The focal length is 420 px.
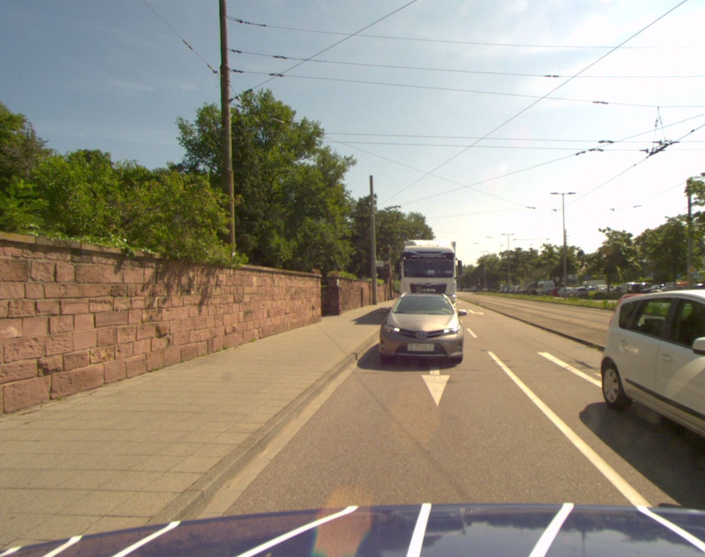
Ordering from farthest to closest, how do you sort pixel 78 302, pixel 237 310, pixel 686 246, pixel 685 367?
pixel 686 246, pixel 237 310, pixel 78 302, pixel 685 367

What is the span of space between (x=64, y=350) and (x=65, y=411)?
752 millimetres

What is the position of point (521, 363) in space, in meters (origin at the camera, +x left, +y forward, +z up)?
(-3.83, 8.81, -1.92)

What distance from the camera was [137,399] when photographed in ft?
20.9

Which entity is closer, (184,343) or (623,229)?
(184,343)

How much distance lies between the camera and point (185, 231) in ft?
26.5

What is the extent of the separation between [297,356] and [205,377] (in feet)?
8.04

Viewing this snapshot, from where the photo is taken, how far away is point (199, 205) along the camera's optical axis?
8.55m

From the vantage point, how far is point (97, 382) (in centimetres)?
648

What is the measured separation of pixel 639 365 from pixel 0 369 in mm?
6912

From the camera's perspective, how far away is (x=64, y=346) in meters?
6.01

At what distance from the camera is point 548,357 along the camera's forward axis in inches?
379

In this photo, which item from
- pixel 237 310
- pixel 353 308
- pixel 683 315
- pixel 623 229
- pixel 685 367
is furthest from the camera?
pixel 623 229

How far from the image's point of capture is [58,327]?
592cm

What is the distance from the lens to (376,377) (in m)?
7.92

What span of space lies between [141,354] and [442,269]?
46.4 ft

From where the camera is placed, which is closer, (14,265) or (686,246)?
(14,265)

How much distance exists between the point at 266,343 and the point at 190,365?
3525 mm

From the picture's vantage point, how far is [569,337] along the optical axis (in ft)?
41.6

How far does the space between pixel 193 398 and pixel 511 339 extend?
10.3 metres

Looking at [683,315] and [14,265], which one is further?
[14,265]

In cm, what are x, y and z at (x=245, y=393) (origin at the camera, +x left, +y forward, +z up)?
(148, 648, -170)

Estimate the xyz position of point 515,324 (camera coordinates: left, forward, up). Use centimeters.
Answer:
(-773, 1844, -215)
